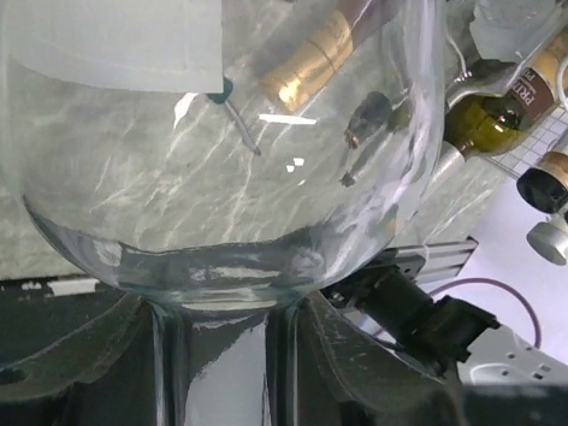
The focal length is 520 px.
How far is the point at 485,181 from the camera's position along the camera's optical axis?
68.8cm

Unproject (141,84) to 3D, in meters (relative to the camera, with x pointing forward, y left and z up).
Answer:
(0.089, 0.025, 0.022)

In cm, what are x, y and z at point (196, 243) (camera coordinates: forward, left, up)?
(10.0, 1.7, -0.6)

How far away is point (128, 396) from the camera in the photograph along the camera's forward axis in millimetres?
87

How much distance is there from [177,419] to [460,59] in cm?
36.7

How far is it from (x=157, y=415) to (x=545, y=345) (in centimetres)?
79.0

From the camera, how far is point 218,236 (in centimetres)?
10.0

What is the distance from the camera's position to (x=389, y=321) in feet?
1.898

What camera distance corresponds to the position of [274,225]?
101 millimetres

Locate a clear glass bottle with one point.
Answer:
[217, 108]

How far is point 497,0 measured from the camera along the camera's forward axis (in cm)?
36.4

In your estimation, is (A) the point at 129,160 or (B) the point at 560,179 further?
(B) the point at 560,179

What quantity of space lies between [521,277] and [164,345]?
783 mm

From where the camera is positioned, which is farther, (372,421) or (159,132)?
(159,132)

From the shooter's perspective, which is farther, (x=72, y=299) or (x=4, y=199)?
(x=72, y=299)

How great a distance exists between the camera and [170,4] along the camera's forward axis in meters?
0.086

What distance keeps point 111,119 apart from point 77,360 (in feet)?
0.135

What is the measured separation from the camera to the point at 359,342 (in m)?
0.093
